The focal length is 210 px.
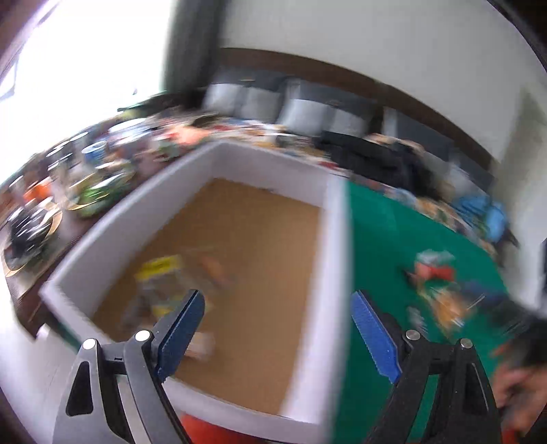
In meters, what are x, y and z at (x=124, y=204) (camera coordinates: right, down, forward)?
(-0.213, -0.043, 0.238)

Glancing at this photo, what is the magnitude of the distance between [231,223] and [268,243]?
0.083 metres

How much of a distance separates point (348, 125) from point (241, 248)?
47.90 inches

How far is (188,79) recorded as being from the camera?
1247mm

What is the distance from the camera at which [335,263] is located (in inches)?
10.23

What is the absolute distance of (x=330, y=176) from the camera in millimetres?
467

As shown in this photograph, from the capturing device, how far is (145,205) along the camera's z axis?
10.86 inches

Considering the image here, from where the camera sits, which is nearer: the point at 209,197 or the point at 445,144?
the point at 209,197

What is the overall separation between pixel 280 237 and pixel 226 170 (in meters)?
0.242

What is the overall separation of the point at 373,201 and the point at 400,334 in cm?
63.3

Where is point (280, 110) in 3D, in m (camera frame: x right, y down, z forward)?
(0.031, -0.861, 1.285)

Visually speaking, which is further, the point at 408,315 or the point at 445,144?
the point at 445,144

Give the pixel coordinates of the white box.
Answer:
[328,246]

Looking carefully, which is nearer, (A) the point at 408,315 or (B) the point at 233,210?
(A) the point at 408,315

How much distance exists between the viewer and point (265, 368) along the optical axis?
22.6cm

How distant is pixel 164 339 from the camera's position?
0.066m

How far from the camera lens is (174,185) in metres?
0.342

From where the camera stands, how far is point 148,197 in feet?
0.907
